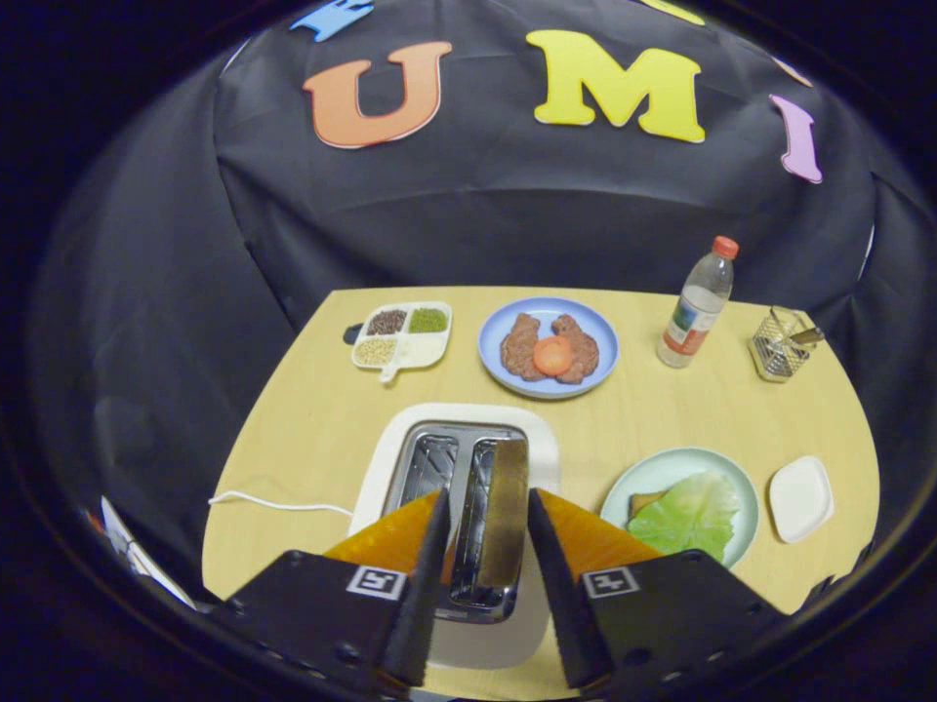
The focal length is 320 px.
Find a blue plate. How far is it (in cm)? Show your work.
Pixel: (545, 308)
Opposite edges: (478, 348), (618, 348)
Span in the image = 618 - 478 = 140 px
Real span ≈ 21.1 cm
Distance from the camera = focal length × real span / span in the image = 320 × 21.1 / 140 = 48.2 cm
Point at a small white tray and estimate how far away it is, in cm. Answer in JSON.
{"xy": [419, 349], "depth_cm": 46.6}
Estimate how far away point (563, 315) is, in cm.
50.5
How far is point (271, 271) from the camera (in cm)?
62.7
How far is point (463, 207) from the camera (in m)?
0.56
